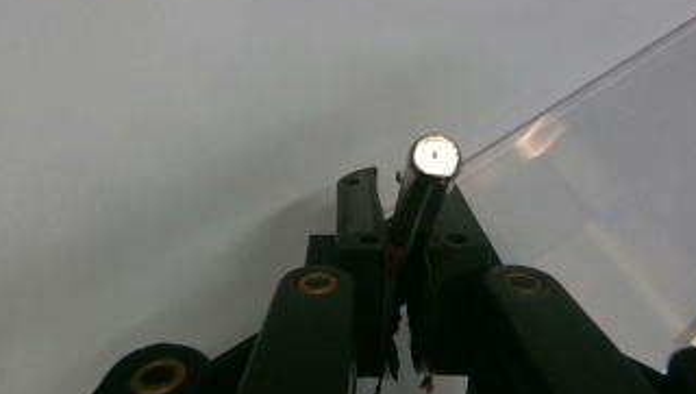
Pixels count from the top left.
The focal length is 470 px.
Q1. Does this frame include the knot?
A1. no

Q2. Relative to the camera, is the shiny standoff nearer than the surface at (238, 175)?
A2. yes

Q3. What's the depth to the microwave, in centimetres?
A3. no microwave in this image

